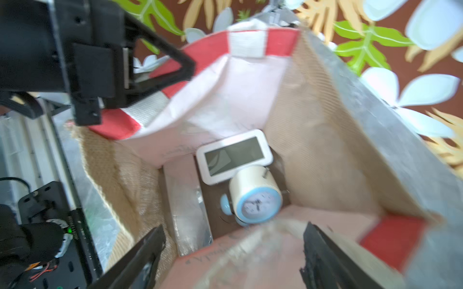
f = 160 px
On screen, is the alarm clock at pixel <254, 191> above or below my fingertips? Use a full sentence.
In the image, the alarm clock at pixel <254, 191> is above the fingertips.
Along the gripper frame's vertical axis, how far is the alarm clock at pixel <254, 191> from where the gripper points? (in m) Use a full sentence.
The gripper's vertical error to the alarm clock at pixel <254, 191>, expressed in its own frame, is 0.081 m down.
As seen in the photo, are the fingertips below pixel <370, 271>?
No.
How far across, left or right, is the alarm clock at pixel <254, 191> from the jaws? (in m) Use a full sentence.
To be in line with the alarm clock at pixel <254, 191>, the fingertips should slide 0.035 m to the right.
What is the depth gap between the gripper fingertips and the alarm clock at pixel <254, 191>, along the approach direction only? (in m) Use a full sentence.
The forward distance from the fingertips along the gripper's axis to the alarm clock at pixel <254, 191> is 0.128 m.
